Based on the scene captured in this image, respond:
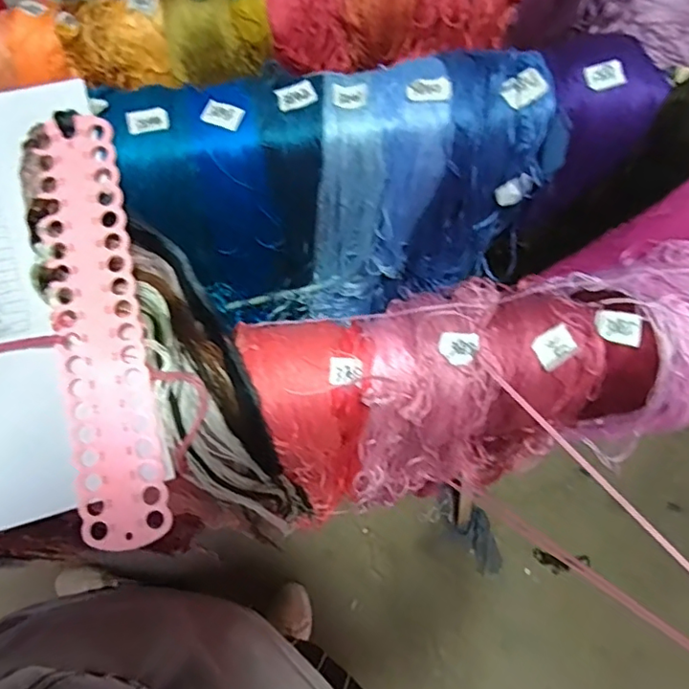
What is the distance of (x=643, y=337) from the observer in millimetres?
376

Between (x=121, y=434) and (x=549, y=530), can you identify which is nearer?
(x=121, y=434)

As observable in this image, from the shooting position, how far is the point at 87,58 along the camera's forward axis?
544 millimetres

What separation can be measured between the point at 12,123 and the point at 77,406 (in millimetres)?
199

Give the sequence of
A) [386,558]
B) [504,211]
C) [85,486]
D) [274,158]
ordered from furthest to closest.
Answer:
[386,558], [504,211], [274,158], [85,486]

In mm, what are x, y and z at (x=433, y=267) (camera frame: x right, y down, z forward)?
(90, -78, 572)

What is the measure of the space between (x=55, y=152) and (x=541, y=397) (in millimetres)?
373

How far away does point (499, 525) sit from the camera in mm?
1326

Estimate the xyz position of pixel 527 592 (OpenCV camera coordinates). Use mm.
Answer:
(417, 565, 1289)

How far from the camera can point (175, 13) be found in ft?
1.770

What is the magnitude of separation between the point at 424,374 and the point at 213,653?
227 millimetres

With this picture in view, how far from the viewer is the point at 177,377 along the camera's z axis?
372mm

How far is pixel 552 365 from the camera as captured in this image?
37.3 centimetres

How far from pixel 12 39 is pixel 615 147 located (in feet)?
1.784

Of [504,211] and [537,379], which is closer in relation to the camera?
[537,379]

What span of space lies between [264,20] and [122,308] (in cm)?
34.0

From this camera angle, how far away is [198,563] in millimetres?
1262

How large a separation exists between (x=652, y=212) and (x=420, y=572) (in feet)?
3.492

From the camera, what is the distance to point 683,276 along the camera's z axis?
15.27 inches

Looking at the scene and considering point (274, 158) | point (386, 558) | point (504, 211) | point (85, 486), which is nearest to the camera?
point (85, 486)

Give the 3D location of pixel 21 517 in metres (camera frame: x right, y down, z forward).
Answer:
(-0.207, 0.111, 0.364)

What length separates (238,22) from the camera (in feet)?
1.804
